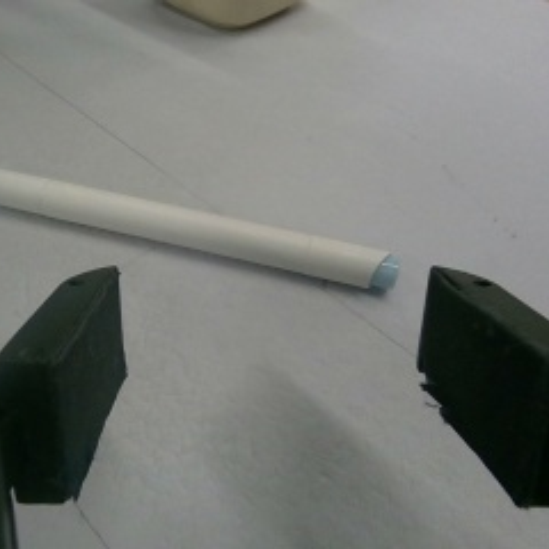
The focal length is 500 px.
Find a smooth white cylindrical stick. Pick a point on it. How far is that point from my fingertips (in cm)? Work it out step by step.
Where the fingertips would meet: at (267, 302), depth ≈ 11.2 cm
Smooth white cylindrical stick: at (323, 257), depth ≈ 15.5 cm
Ahead = object depth - fingertip depth = 15.5 - 11.2 = 4.3 cm
Right of the fingertips ≈ 2.1 cm
Down from the fingertips ≈ -1.2 cm
Total distance = √(ahead² + right² + down²) = √(4.3² + 2.1² + (-1.2)²) = 4.9 cm
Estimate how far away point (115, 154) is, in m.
0.201
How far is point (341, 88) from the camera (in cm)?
24.0
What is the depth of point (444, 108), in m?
0.233
